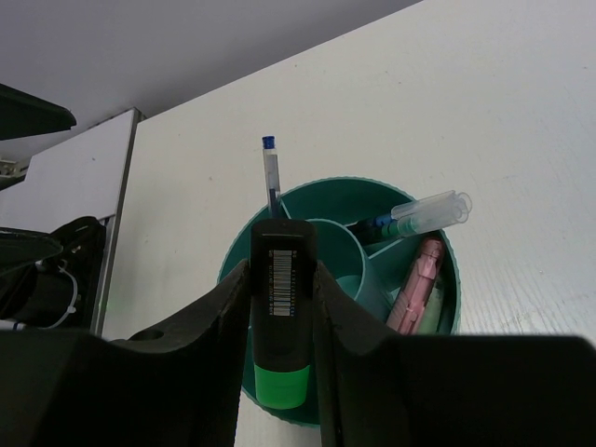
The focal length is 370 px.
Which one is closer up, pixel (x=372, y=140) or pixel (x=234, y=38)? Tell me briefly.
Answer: Pixel (x=372, y=140), I think.
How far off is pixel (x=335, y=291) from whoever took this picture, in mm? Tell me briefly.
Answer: Somewhere near 111 mm.
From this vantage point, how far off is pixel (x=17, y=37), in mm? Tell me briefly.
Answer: That's 455 mm.
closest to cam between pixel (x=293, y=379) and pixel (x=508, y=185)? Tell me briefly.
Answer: Pixel (x=293, y=379) is closest.
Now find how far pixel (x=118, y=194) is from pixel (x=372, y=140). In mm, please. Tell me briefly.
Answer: 334 mm or so.
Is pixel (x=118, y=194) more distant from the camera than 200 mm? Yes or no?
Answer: Yes.
